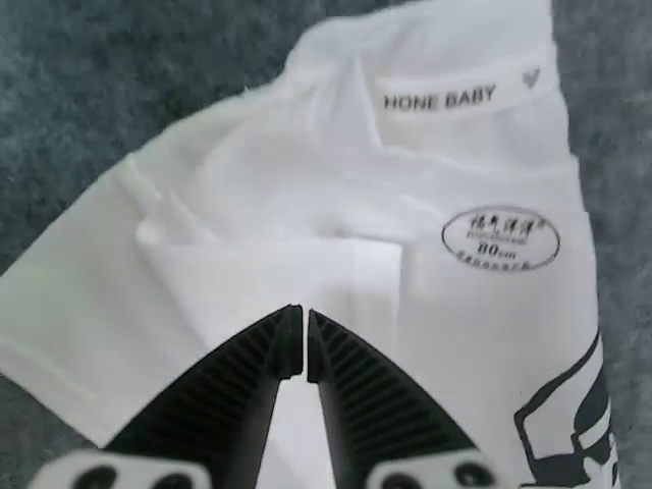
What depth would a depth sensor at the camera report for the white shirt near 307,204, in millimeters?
From the viewpoint of this photo, the white shirt near 307,204 is 143 mm away.

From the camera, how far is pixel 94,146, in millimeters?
The distance between the lens and pixel 94,146 is 146 mm.

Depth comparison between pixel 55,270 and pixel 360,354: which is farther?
As for pixel 55,270 and pixel 360,354, the farther away is pixel 55,270.

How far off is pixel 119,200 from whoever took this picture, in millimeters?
The depth of pixel 119,200 is 153 mm.

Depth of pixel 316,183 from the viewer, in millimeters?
From where the picture was taken, pixel 316,183 is about 140 mm away.

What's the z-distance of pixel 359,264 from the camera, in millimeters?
From the viewpoint of this photo, pixel 359,264 is 150 mm away.

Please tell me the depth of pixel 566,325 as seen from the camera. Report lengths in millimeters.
The camera is separated from pixel 566,325 by 158 mm.

